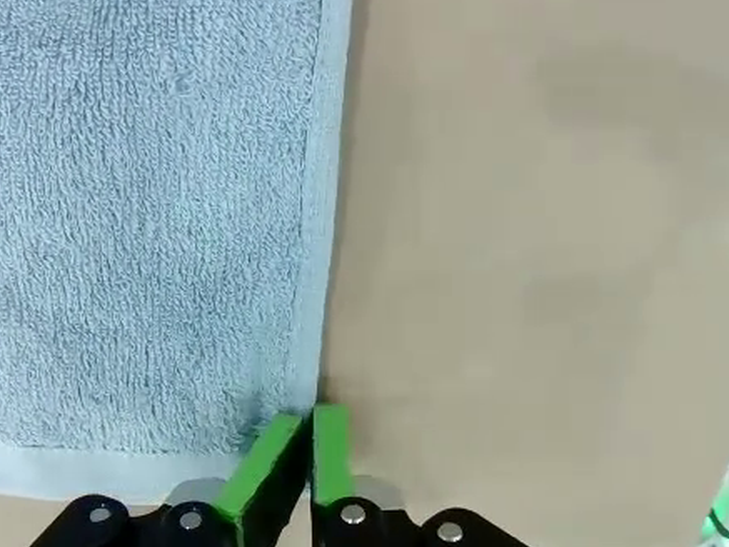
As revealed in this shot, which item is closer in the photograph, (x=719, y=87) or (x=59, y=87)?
(x=59, y=87)

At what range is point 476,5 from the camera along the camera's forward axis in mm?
136

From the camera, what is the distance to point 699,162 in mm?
161

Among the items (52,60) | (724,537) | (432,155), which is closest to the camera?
(52,60)

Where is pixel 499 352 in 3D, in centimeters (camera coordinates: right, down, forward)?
(3.7, 2.1, 16.2)

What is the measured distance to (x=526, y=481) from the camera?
176 millimetres

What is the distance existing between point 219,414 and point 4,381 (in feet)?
0.188

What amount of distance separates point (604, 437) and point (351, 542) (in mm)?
116

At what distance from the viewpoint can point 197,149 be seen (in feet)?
0.430

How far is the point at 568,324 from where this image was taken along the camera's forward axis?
0.164 meters

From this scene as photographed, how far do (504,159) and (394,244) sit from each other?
1.38 inches

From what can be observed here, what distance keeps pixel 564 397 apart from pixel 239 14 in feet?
0.446

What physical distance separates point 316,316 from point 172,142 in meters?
0.054

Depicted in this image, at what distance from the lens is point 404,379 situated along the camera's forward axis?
0.516 feet

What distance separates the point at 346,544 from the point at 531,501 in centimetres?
10.6

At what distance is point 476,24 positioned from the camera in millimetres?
137

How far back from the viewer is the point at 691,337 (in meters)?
0.176

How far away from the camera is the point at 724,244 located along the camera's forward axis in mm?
170

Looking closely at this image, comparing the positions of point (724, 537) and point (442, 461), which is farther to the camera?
point (724, 537)

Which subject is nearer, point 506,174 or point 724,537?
point 506,174

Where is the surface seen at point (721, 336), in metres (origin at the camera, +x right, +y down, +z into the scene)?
(0.121, 0.020, 0.180)

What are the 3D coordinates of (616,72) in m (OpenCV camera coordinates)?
(0.069, -0.053, 0.148)

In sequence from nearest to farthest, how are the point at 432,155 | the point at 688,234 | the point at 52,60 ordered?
the point at 52,60, the point at 432,155, the point at 688,234
